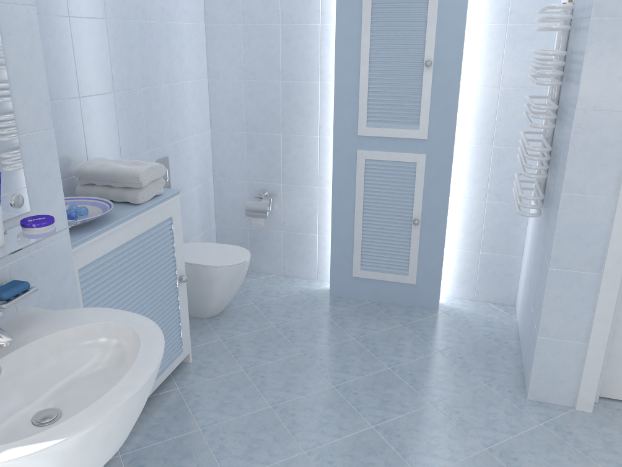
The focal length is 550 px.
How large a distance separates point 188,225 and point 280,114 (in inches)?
36.4

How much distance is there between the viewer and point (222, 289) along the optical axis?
124 inches

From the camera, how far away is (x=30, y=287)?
150cm

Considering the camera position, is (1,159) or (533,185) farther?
(533,185)

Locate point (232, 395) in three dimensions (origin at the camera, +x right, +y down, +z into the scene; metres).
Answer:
(-0.37, 0.76, 2.59)

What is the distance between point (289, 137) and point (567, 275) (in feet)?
6.23

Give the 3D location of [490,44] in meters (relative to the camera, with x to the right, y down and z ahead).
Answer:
(1.00, -1.05, 3.05)

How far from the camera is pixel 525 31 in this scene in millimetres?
2982

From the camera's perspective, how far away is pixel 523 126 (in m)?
3.14

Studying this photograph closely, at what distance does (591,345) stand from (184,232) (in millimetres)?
2354

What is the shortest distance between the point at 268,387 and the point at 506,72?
2.13 metres

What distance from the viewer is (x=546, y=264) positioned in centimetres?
244

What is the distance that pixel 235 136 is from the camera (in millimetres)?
3657

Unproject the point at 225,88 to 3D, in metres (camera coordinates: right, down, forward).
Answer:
(-0.55, -0.94, 3.57)

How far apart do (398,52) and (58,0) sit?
66.5 inches

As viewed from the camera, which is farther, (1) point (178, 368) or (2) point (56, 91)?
(1) point (178, 368)

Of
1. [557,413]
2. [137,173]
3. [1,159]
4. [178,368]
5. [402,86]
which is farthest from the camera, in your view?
[402,86]

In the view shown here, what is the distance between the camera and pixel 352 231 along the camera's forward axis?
342 cm

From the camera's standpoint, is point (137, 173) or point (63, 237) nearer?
point (63, 237)

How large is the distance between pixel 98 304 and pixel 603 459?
6.85ft

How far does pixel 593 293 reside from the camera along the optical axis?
7.67 feet

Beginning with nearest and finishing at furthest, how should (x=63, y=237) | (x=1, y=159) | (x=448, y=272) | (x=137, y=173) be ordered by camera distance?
(x=1, y=159) → (x=63, y=237) → (x=137, y=173) → (x=448, y=272)

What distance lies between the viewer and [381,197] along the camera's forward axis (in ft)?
10.8
